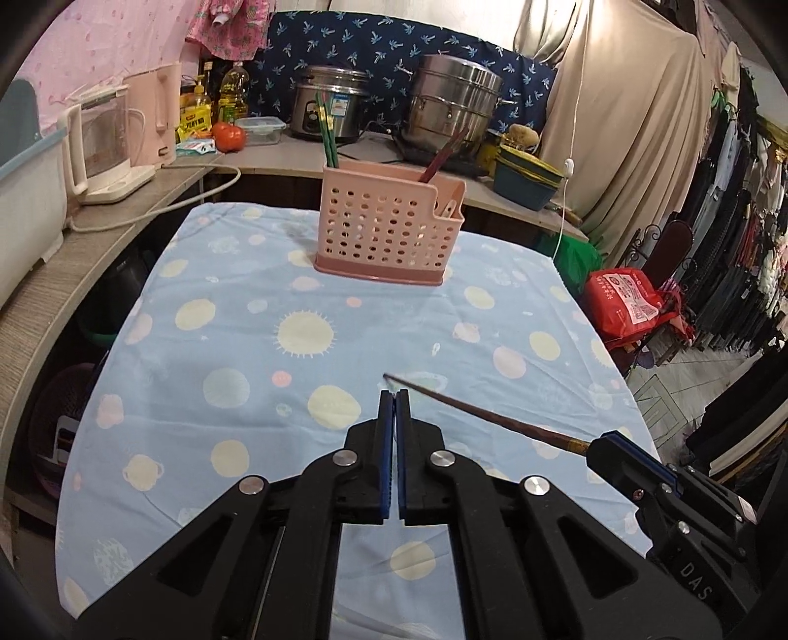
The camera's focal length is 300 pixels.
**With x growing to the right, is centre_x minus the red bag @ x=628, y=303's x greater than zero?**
no

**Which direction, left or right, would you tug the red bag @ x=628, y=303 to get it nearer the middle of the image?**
left

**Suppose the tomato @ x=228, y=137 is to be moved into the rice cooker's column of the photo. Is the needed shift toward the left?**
no

